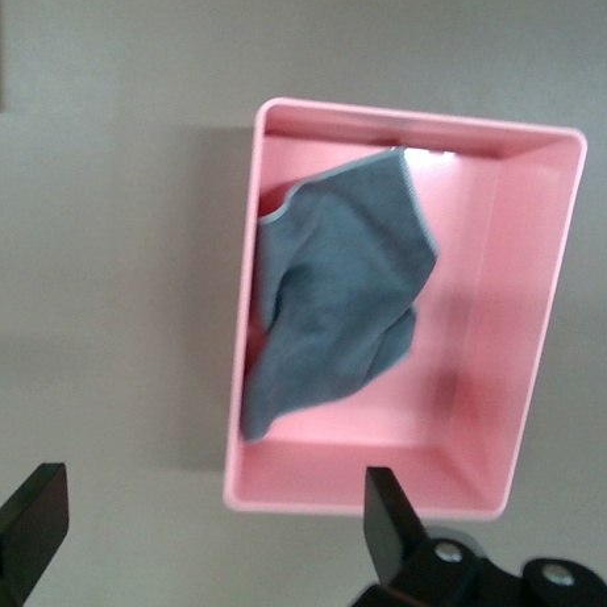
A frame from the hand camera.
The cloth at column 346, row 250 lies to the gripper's right.
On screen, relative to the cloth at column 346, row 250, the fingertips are lower.
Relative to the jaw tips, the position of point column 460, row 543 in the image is lower.
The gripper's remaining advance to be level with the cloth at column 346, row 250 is 0.307 m.
